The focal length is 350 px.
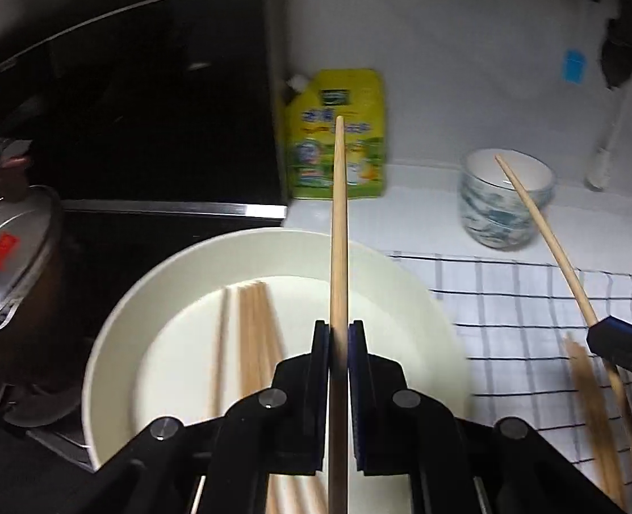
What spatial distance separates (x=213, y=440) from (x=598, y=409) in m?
0.371

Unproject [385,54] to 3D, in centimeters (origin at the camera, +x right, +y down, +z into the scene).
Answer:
(8.2, -24.8, 37.1)

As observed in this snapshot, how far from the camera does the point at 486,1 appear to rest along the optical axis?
29.1 centimetres

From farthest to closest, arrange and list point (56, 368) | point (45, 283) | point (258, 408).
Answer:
1. point (56, 368)
2. point (45, 283)
3. point (258, 408)

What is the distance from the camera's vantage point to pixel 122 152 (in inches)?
16.97

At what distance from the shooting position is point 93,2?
26.7 cm

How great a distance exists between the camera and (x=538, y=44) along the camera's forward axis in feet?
1.014

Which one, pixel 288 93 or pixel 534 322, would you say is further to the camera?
pixel 288 93

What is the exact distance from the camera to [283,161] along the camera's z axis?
1.402 feet

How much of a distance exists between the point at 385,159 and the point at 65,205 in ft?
1.871

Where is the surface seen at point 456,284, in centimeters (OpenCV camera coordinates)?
(15.4, 3.2, 36.0)

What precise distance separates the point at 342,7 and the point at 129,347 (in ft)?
1.413

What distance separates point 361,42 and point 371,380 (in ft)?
1.329

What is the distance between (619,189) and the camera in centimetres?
41.6

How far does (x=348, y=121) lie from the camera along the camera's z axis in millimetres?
425

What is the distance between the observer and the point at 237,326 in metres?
0.319

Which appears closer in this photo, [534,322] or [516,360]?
[516,360]

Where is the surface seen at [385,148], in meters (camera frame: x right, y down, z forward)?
(0.097, -0.151, 0.463)

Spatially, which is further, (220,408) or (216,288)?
(216,288)

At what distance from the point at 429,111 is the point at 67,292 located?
0.462 meters

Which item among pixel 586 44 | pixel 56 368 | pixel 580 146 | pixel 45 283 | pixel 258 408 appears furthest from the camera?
pixel 580 146

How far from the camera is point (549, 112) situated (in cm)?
37.1

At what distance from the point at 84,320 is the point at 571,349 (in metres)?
0.500
